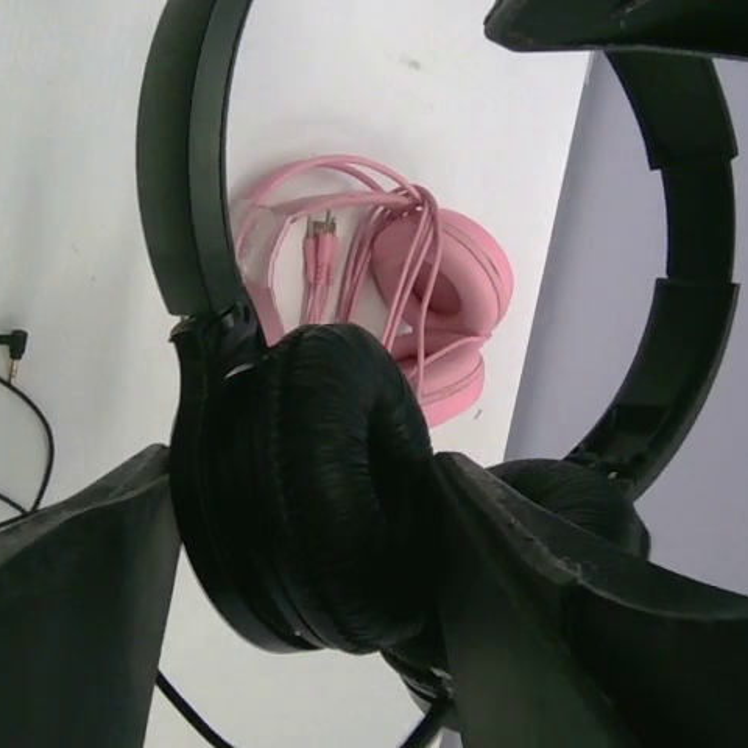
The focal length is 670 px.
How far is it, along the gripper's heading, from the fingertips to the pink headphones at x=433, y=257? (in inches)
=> 10.0 inches
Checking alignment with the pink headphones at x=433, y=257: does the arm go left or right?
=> right
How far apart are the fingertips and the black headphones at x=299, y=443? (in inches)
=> 1.6 inches
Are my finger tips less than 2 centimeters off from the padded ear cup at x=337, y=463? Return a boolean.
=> false
